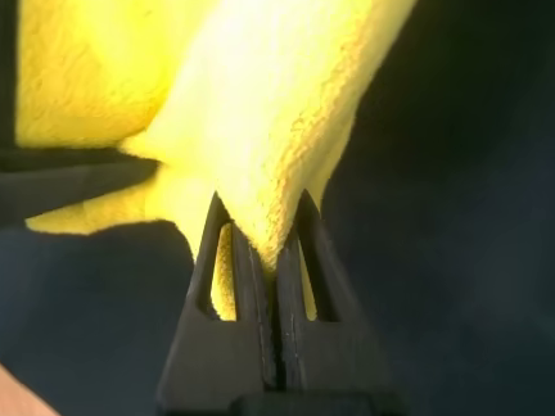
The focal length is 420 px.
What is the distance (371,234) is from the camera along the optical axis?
0.202 meters

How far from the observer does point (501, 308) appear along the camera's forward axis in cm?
18.7

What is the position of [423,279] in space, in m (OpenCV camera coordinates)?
(0.064, 0.032, 0.196)

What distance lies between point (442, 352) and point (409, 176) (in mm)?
81

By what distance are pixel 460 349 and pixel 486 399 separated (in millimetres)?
24

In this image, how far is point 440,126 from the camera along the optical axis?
0.186 m

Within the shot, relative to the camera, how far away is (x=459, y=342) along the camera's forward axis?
0.195 meters

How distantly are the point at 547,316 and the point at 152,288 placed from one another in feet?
0.659

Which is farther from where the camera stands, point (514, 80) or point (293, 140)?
point (514, 80)

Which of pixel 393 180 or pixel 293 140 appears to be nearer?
pixel 293 140

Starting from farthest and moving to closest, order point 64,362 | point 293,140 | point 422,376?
point 64,362 > point 422,376 > point 293,140

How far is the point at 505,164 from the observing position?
180mm

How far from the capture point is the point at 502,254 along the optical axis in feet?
0.605

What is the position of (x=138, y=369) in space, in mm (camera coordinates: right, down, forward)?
(-93, 108, 268)

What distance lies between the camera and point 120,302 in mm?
266

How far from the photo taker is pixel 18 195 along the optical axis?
12.7 centimetres

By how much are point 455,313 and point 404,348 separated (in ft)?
0.094

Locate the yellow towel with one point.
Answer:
(253, 87)
